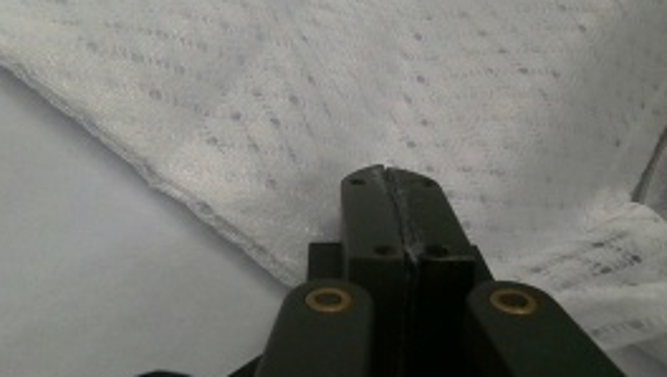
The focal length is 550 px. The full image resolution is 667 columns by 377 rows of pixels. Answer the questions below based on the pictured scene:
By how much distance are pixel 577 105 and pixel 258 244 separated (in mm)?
92

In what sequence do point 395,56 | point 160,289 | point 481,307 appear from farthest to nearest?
point 395,56 → point 160,289 → point 481,307

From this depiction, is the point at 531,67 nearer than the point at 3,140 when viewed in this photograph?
No

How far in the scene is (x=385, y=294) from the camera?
0.243 ft

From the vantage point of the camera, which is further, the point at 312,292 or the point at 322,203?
the point at 322,203

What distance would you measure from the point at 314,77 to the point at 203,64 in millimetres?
24

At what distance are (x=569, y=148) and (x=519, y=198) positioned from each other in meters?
0.03

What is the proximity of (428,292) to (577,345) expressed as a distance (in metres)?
0.02

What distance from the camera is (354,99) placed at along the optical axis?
0.12m

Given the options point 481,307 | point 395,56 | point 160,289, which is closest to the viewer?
point 481,307

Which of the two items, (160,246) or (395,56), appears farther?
(395,56)

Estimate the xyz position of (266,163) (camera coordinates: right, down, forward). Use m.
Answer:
(-0.013, -0.005, 0.109)

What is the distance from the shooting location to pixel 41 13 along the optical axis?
0.11m

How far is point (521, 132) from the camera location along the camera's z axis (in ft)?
0.41

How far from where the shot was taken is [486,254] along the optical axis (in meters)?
0.11

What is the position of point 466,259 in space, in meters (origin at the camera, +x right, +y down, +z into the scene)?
(0.018, 0.010, 0.074)

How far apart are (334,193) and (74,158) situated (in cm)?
4.9

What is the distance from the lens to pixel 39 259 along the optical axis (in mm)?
93

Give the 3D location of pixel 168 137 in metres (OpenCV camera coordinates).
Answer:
(-0.032, -0.010, 0.106)

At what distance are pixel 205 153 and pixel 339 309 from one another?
0.05m

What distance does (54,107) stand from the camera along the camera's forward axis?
0.10 metres

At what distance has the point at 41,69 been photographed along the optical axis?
10.2 centimetres

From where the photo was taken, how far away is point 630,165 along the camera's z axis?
0.14 m
